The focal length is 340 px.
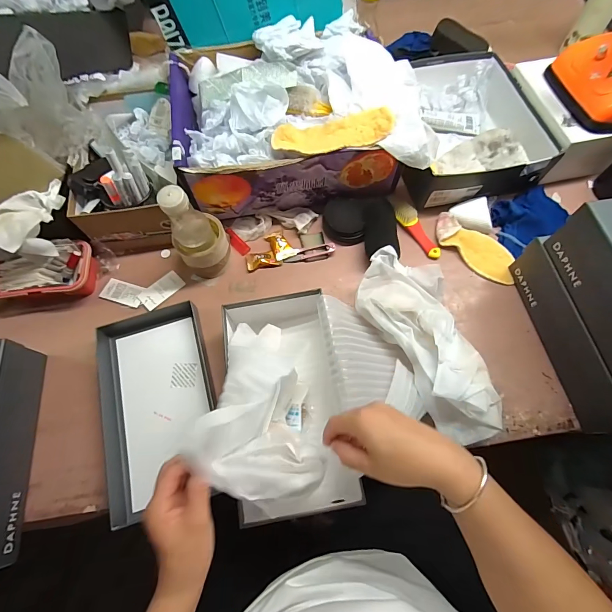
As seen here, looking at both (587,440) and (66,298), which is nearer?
(66,298)

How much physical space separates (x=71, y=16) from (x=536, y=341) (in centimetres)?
97.5

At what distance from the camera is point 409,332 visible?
20.98 inches

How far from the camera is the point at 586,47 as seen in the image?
609mm

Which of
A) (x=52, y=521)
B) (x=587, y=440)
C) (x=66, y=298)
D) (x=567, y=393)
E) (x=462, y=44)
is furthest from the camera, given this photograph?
(x=587, y=440)

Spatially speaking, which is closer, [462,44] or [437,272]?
[437,272]

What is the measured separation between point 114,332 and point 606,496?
1.128m

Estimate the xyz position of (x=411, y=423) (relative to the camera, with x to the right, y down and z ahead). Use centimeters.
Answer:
(10.0, 11.2, 32.5)

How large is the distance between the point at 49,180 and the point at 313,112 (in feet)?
1.538

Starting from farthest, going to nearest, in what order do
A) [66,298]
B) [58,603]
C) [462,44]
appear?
[58,603] → [462,44] → [66,298]

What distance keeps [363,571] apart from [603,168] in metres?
0.822

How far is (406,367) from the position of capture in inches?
21.58

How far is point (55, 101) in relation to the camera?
0.548 metres

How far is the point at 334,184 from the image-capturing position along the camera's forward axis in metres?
0.642

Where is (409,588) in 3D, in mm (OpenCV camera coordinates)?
(113, 308, 373)

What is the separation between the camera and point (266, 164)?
0.559 m

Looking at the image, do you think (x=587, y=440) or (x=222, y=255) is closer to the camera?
(x=222, y=255)

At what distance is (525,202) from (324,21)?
1.719 feet

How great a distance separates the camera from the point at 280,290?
2.048 feet

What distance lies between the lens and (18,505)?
483mm

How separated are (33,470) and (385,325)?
0.580 metres

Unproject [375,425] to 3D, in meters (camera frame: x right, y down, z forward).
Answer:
(0.065, 0.111, 0.319)

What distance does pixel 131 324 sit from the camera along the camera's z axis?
1.976ft
